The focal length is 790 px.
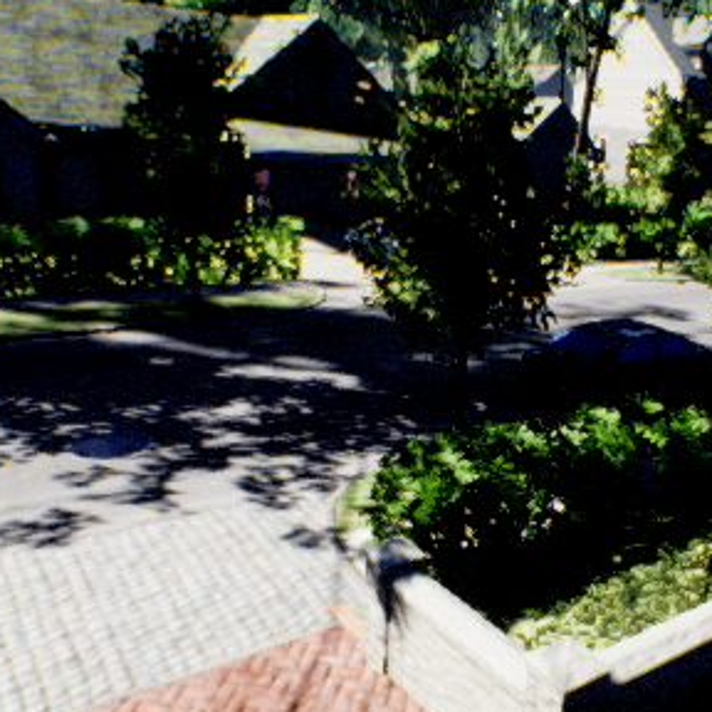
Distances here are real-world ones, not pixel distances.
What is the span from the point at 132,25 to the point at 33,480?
26832mm

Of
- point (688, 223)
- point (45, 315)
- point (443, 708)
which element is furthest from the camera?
point (688, 223)

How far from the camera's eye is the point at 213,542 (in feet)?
34.5

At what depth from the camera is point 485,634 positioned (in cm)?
620

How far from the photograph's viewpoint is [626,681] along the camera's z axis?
540 centimetres

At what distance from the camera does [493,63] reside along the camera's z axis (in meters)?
11.0

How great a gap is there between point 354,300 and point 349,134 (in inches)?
487

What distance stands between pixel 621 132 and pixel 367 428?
47.2 metres

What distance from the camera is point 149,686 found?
7.98 m

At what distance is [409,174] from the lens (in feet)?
38.6

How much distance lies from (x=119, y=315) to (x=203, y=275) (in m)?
4.20

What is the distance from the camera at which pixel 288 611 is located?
9.04 meters

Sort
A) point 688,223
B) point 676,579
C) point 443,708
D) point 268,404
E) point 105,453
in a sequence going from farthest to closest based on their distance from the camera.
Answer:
1. point 688,223
2. point 268,404
3. point 105,453
4. point 676,579
5. point 443,708

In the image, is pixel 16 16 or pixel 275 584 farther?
pixel 16 16

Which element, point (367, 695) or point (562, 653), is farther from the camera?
point (367, 695)

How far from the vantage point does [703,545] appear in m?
9.15

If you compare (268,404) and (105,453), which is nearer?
(105,453)

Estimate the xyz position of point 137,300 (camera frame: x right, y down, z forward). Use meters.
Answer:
(-5.24, -1.23, 21.99)

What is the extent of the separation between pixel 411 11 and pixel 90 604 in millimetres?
8344

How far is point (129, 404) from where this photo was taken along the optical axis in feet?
50.0

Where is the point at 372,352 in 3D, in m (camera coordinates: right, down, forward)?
(0.49, 0.00, 18.53)

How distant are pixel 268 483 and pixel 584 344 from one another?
252 inches

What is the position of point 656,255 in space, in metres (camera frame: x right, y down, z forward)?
(12.44, -4.13, 31.56)
